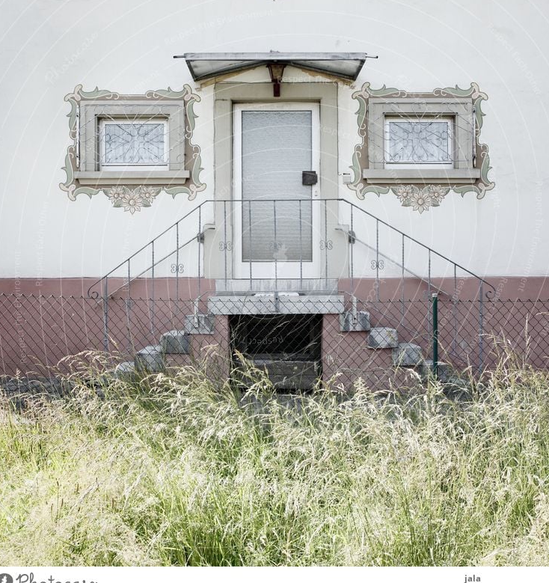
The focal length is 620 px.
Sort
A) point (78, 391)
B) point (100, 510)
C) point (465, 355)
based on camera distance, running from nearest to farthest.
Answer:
point (100, 510) < point (78, 391) < point (465, 355)

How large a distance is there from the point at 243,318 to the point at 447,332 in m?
1.99

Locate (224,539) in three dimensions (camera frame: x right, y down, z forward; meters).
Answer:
(-0.20, 0.99, 2.49)

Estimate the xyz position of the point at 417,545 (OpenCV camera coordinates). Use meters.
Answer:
(0.55, 0.97, 2.37)

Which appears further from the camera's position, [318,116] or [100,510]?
[318,116]

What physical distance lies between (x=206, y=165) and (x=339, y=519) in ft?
14.2

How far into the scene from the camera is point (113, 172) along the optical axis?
20.2 feet

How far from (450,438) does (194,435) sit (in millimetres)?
1323

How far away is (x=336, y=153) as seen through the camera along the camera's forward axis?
615 cm

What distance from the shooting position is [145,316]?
6116mm

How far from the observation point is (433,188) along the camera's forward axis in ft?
20.1

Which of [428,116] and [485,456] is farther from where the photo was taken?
[428,116]

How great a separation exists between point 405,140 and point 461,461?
13.9 feet

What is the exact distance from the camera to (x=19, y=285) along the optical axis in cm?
622

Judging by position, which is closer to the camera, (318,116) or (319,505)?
(319,505)

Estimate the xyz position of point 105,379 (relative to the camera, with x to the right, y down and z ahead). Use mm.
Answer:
(-1315, 679, 4827)

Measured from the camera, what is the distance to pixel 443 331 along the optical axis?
601 centimetres

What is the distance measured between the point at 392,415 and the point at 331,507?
5.31ft

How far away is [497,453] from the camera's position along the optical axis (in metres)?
2.88

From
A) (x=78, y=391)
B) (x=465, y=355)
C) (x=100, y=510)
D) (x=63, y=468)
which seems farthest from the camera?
(x=465, y=355)

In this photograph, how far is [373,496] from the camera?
2645 mm

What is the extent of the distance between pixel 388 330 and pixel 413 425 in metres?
2.11

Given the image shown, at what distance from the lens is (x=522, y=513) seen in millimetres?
2653
